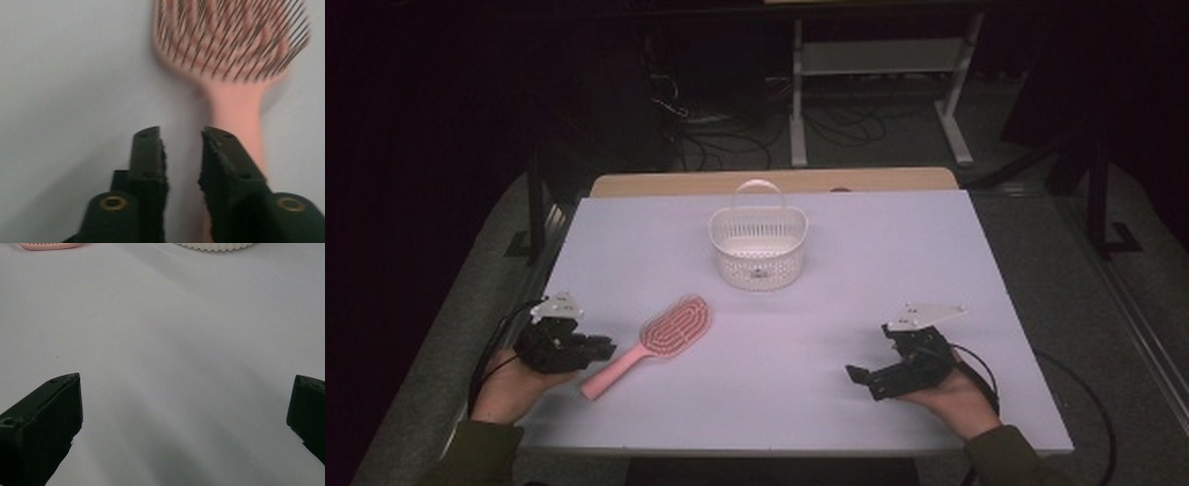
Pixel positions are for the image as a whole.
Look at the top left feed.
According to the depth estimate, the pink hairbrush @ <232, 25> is sixteen centimetres from the camera.
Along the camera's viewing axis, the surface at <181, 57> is sixteen centimetres out.
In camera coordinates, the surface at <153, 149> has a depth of nine centimetres.
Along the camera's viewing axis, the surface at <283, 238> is six centimetres out.
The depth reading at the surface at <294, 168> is fifteen centimetres.
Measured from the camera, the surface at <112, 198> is seven centimetres away.
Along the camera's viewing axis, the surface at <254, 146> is thirteen centimetres out.
